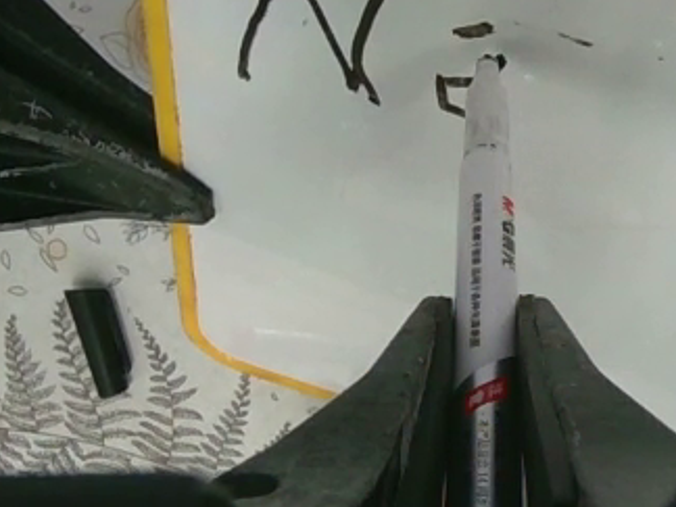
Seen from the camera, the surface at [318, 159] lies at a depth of 0.231 metres.
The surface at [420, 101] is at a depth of 0.203 metres.
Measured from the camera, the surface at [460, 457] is 0.116 metres away.
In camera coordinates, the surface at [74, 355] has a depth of 0.360 metres.
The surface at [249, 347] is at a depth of 0.318 metres.
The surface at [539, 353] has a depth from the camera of 0.114 metres.
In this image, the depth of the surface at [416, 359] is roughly 0.114 metres.
